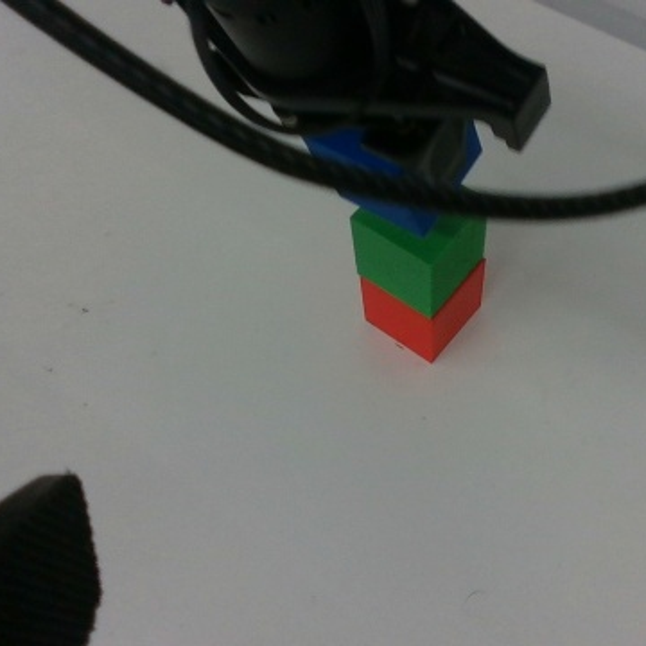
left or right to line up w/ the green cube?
Right
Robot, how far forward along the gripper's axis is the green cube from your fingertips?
279 mm
